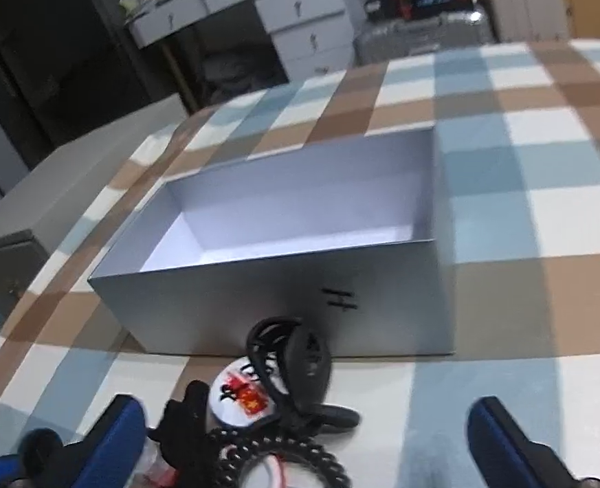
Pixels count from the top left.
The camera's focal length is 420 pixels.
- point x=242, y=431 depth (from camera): 15 cm.
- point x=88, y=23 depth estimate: 166 cm.
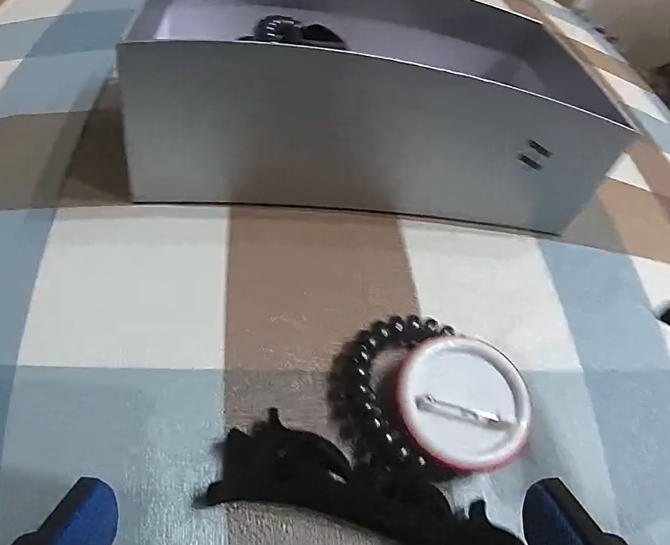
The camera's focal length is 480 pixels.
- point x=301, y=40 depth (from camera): 16 cm.
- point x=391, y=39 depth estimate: 22 cm.
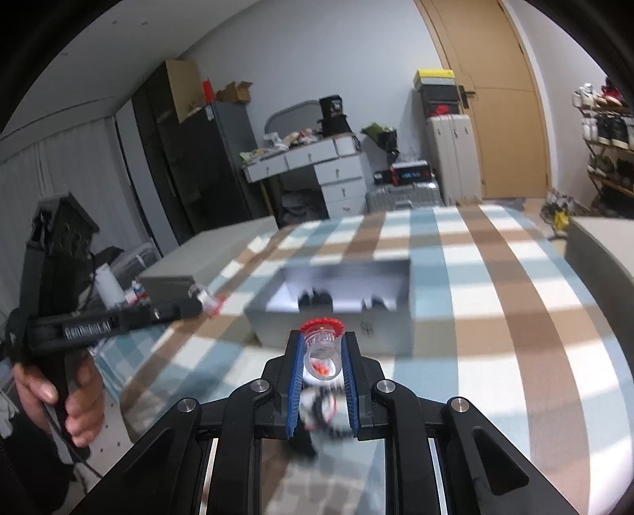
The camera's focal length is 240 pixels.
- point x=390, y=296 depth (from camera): 31 cm.
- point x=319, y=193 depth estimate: 205 cm.
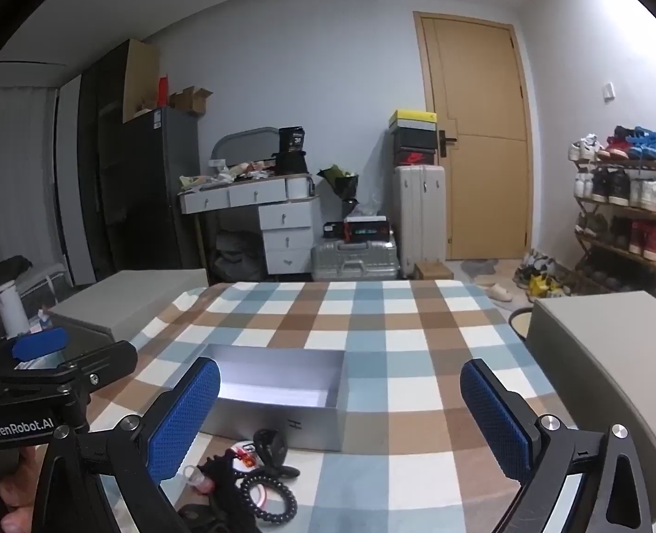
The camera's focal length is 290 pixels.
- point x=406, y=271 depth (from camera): 173 cm.
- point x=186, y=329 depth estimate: 52 cm.
